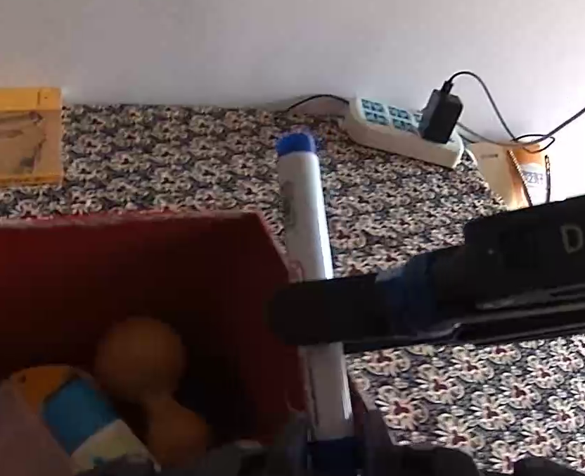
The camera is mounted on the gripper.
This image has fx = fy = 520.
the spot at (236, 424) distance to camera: 32.1 centimeters.
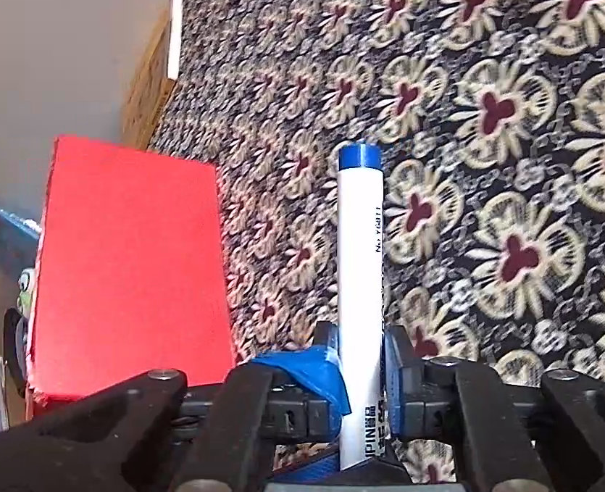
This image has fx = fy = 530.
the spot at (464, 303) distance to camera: 20.4 centimeters.
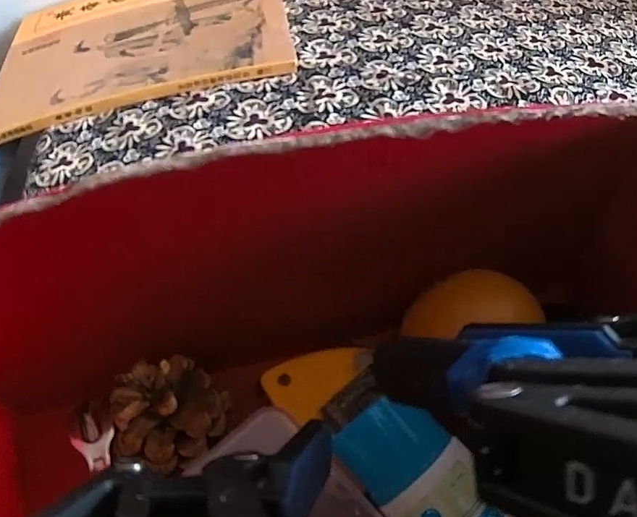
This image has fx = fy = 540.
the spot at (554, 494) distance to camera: 6.2 centimeters.
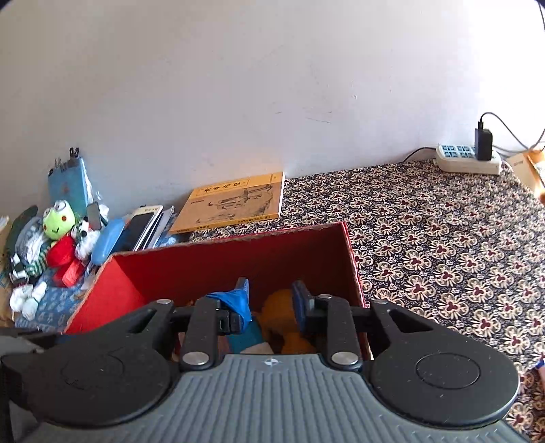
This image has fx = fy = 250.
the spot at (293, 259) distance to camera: 25.5 centimeters.
